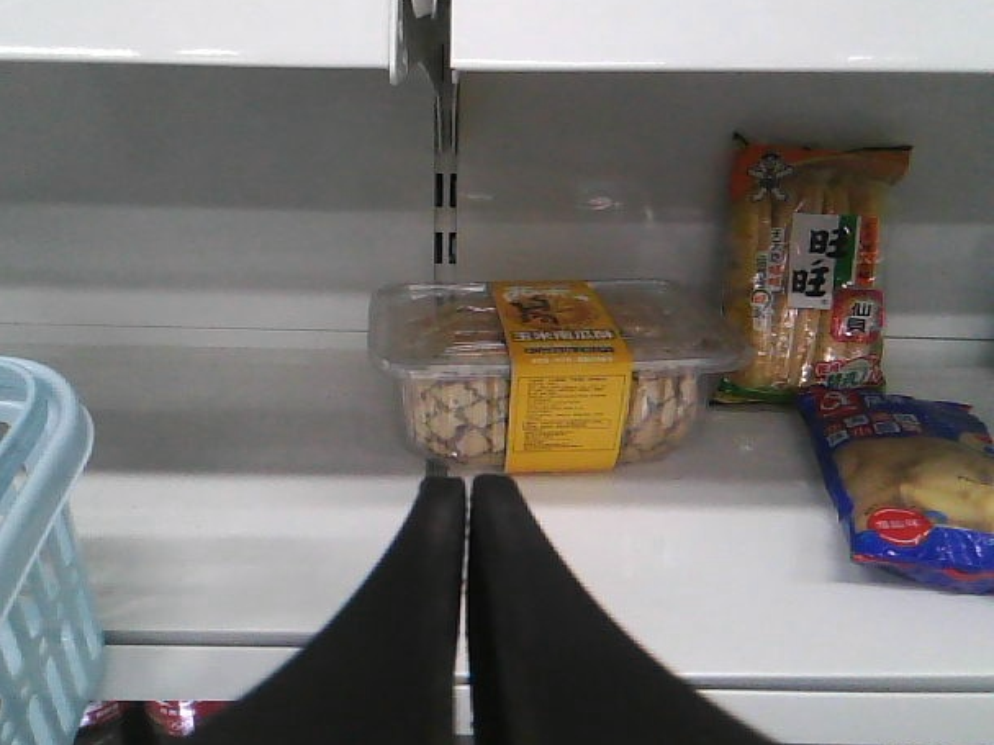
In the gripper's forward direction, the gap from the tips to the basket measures 0.142 metres.
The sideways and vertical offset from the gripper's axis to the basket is 0.162 metres left and 0.141 metres down.
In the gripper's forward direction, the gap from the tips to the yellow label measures 0.349 metres.
